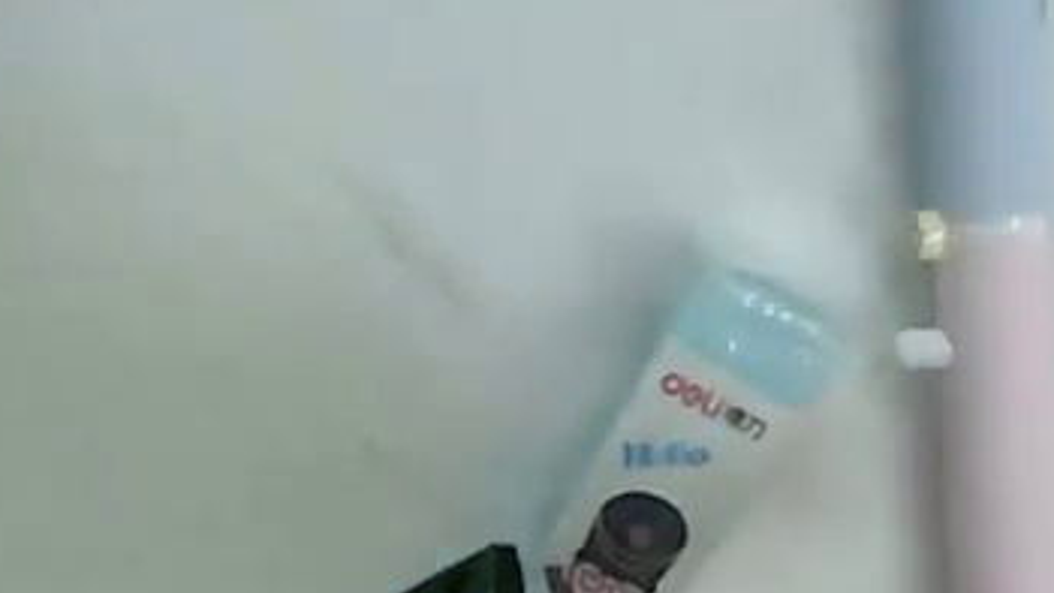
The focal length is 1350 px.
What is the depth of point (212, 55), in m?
0.14
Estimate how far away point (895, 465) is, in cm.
14.9
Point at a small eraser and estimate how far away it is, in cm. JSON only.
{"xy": [745, 356], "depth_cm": 14.0}
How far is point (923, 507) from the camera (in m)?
0.15
